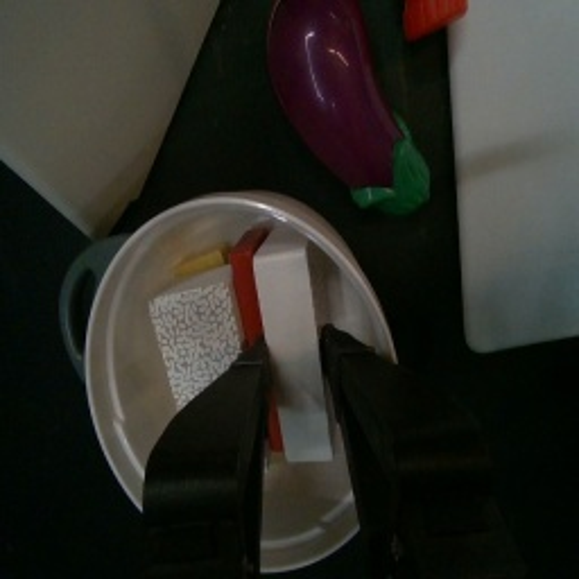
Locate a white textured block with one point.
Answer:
[200, 340]

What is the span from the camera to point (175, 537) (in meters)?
0.07

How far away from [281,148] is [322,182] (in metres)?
0.02

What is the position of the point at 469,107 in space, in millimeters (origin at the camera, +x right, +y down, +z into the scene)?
(67, -52, 132)

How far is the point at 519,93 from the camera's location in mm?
129

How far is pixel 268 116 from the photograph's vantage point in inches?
5.64

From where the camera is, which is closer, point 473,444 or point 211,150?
point 473,444

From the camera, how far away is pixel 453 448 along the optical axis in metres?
0.07

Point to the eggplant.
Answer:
(329, 91)

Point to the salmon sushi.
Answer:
[283, 283]

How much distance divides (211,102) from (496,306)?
135 millimetres

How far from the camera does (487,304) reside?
5.89 inches

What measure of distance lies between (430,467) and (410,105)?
0.345 ft

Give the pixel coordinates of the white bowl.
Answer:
(351,283)

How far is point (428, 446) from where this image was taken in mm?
72

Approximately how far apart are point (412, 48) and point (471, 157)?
0.04 meters

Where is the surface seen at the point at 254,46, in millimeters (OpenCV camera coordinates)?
(-14, -72, 138)

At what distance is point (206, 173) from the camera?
152mm

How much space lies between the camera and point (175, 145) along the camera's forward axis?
150 mm
